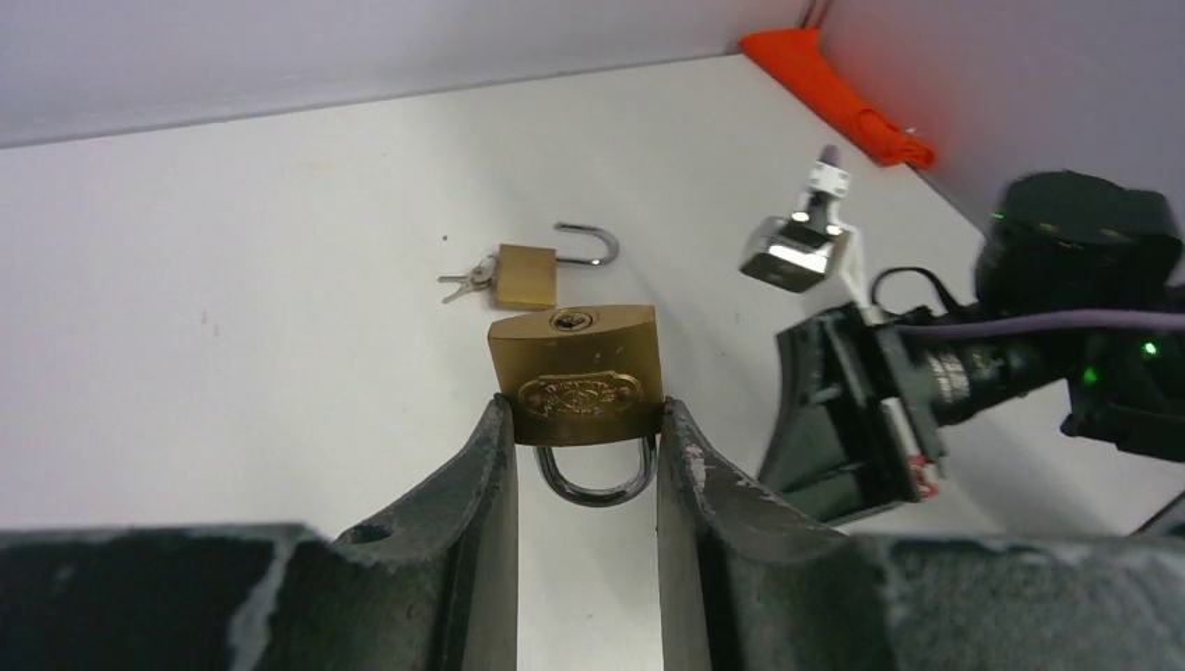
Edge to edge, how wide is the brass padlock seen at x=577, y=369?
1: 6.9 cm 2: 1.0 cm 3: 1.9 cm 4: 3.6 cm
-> 4
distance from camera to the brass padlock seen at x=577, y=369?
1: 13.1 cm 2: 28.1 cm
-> 1
